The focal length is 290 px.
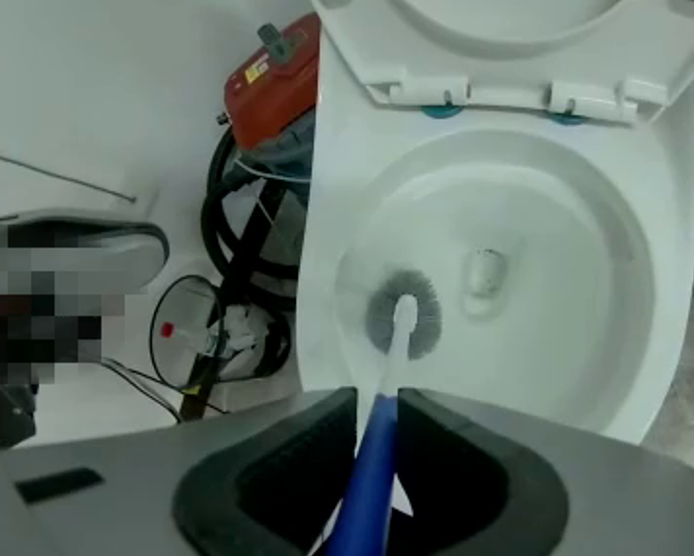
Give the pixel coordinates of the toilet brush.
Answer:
(357,533)

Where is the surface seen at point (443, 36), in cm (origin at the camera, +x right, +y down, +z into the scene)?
(8.5, -22.5, 21.2)

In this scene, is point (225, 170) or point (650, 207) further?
point (225, 170)

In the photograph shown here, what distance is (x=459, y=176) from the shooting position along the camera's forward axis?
0.348 metres

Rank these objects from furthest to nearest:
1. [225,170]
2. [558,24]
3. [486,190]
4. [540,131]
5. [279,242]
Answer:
[279,242] → [225,170] → [486,190] → [540,131] → [558,24]

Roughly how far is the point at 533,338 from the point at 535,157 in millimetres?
227

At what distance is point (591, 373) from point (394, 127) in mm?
347

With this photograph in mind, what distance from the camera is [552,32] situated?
0.562 ft

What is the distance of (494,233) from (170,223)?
693 mm

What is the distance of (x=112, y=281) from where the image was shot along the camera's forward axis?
0.129m

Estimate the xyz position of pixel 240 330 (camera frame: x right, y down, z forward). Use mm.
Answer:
(-257, 128, 700)

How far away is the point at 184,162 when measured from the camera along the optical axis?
641 millimetres

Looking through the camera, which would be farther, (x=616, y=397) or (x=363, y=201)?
(x=363, y=201)

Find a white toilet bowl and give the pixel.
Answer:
(638, 268)

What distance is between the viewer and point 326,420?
0.091 m

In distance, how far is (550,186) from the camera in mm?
292

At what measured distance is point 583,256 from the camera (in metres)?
0.282

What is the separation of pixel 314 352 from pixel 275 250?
611mm

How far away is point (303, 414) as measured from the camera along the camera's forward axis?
0.093 metres
